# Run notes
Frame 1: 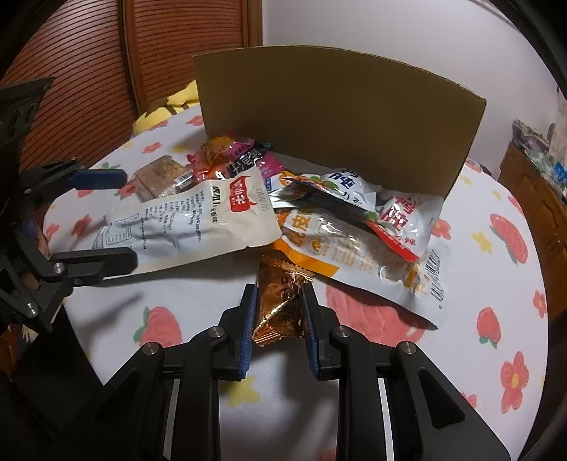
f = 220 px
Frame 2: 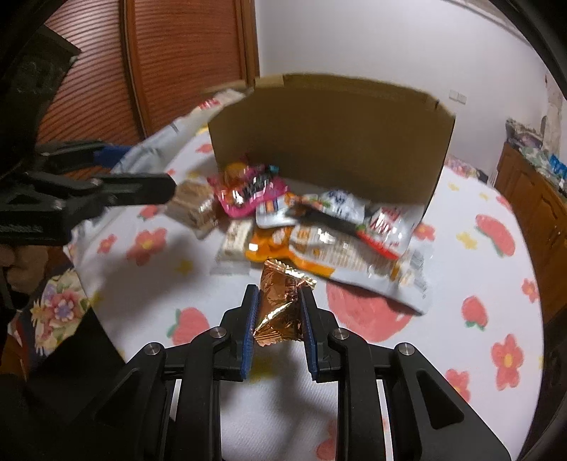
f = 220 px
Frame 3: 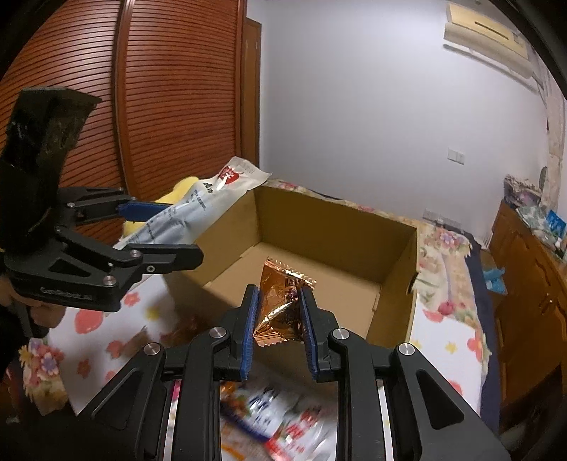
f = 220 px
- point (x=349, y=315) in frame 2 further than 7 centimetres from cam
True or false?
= True.
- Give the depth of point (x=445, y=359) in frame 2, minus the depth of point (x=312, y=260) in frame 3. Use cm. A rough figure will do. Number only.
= -31
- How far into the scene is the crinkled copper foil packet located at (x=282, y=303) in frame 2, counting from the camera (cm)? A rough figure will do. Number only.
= 11
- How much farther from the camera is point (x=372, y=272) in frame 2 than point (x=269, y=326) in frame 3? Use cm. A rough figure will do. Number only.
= 5
